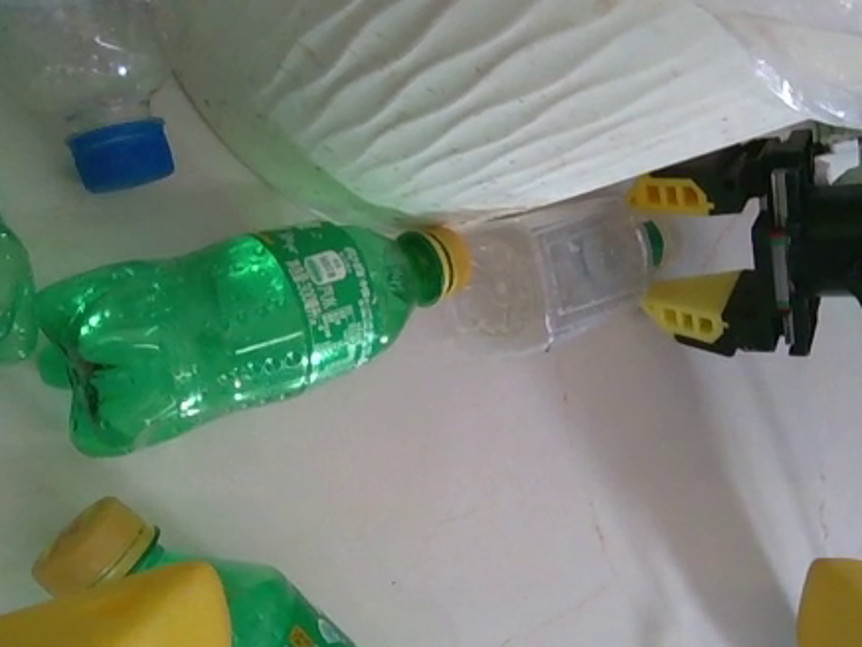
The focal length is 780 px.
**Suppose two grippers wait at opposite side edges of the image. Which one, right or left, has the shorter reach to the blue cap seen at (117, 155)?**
left

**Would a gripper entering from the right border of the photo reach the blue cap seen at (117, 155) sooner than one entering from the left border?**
no

